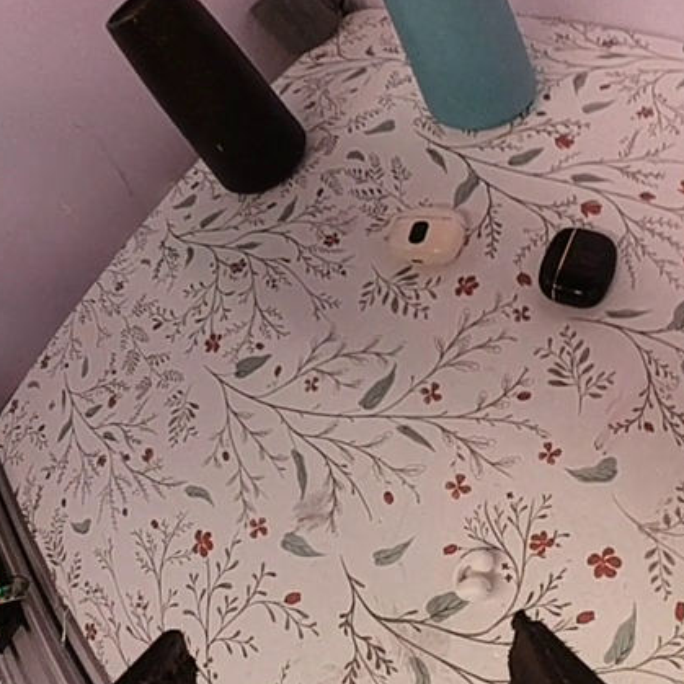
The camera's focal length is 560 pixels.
The dark cylinder is the destination. Which way should the teal vase be pushed: left or right?
left
Assess: does a 170 millimetres forward motion of the gripper take the fingertips past the teal vase? True or false?
false
